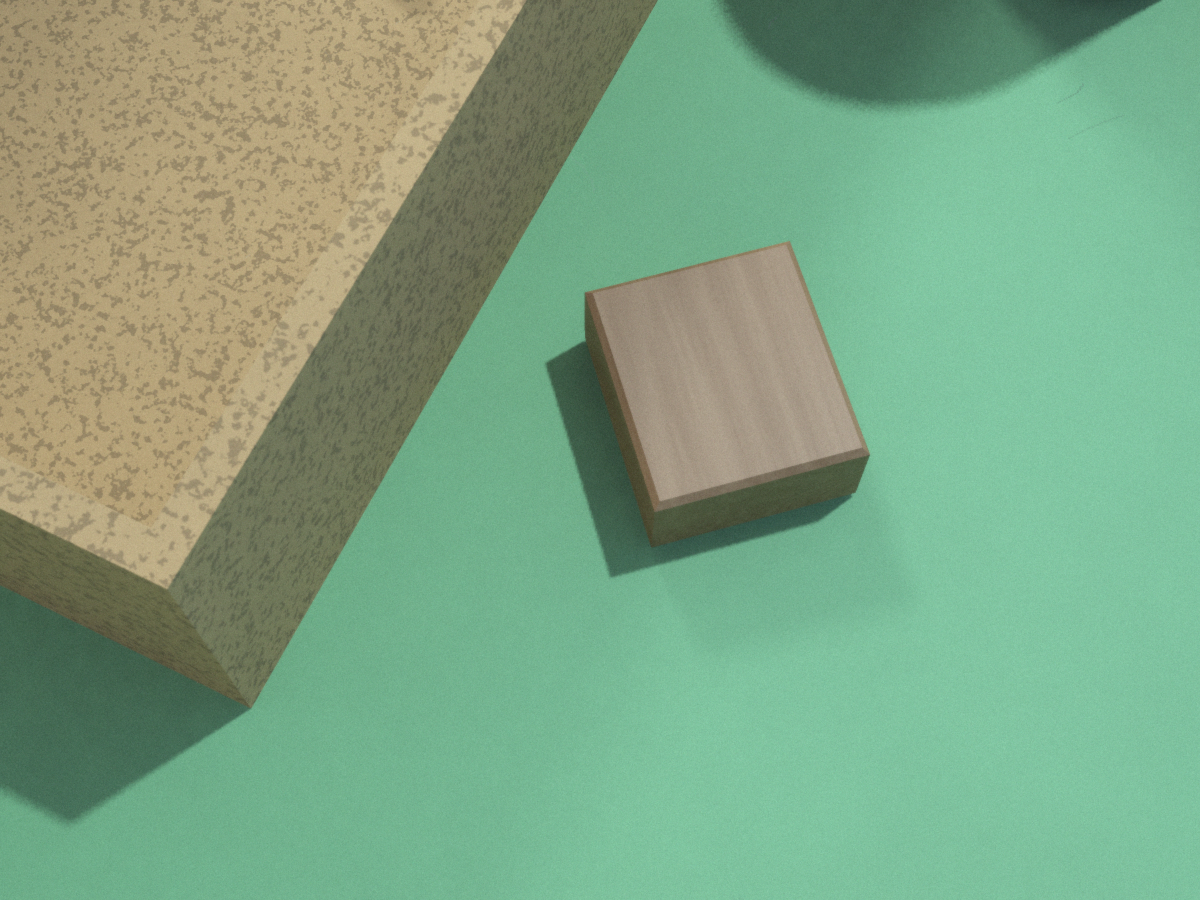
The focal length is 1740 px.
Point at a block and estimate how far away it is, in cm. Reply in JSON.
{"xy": [723, 393], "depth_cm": 34.8}
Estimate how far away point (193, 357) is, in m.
0.373
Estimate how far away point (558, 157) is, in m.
0.389
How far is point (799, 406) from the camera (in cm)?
34.7
